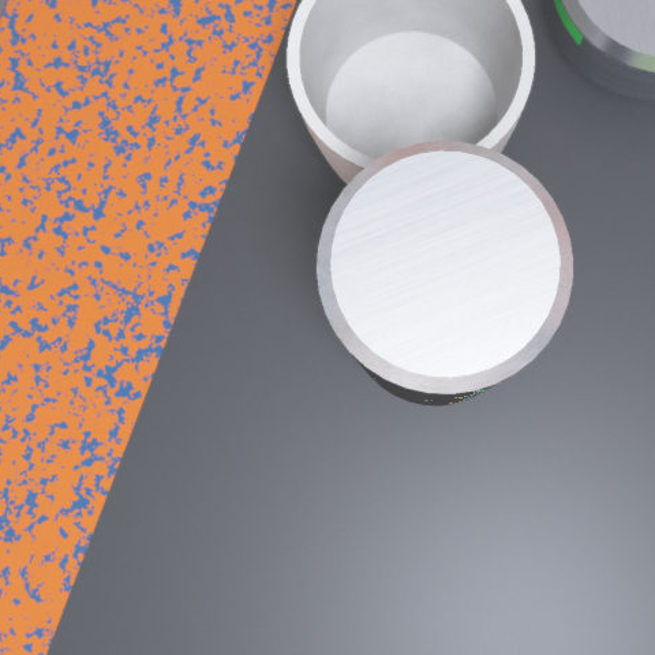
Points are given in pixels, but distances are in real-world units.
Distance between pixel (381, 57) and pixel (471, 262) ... 16.1 cm
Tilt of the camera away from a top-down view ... 9 deg
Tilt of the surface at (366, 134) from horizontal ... 0 deg
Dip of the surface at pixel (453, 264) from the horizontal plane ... 0 deg
